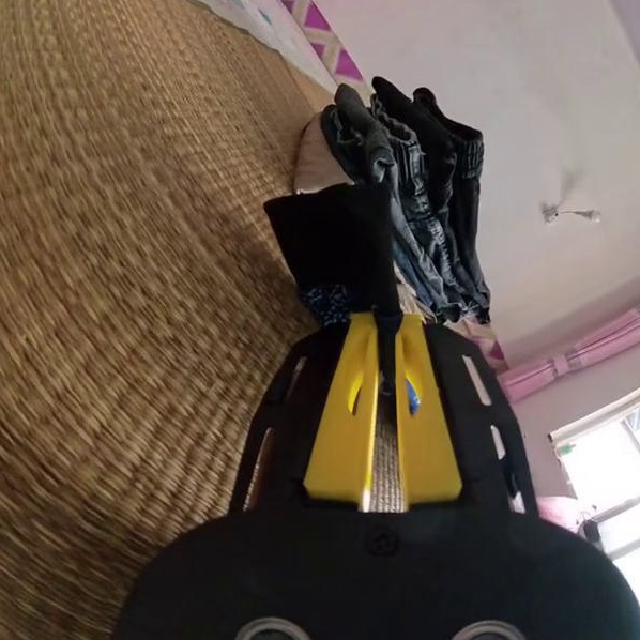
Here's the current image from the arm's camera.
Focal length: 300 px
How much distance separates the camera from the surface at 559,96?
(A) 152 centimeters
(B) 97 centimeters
(A) 152 centimeters
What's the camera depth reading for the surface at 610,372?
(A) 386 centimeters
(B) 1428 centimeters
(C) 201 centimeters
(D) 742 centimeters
(C) 201 centimeters
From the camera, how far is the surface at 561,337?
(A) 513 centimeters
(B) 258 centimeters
(B) 258 centimeters
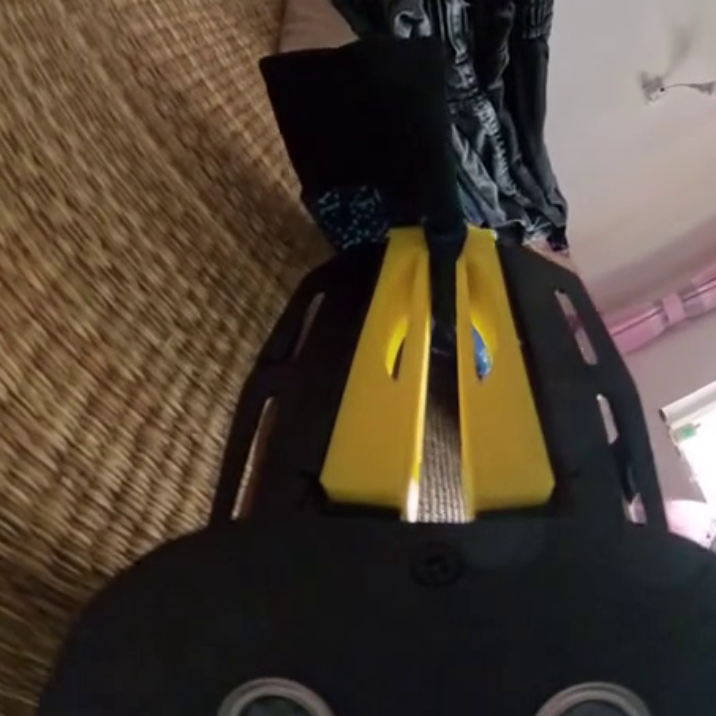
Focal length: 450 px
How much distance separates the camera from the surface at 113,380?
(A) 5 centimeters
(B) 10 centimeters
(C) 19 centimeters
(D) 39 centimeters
(C) 19 centimeters
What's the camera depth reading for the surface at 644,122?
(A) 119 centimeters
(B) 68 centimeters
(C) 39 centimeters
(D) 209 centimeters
(D) 209 centimeters
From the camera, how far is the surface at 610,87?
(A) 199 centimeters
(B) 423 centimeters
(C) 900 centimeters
(A) 199 centimeters
